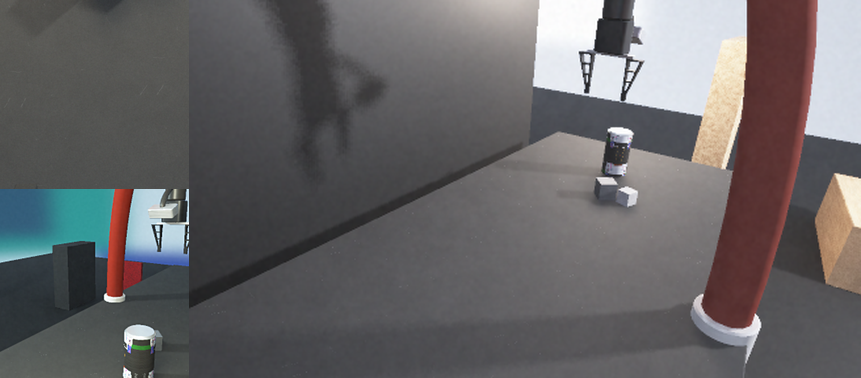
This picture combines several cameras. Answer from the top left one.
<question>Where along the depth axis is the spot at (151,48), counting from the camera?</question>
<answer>0.358 m</answer>
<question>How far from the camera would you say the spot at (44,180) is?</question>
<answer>0.434 m</answer>
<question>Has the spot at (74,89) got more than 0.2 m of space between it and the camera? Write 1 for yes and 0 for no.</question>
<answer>1</answer>
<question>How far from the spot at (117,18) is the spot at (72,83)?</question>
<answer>0.097 m</answer>
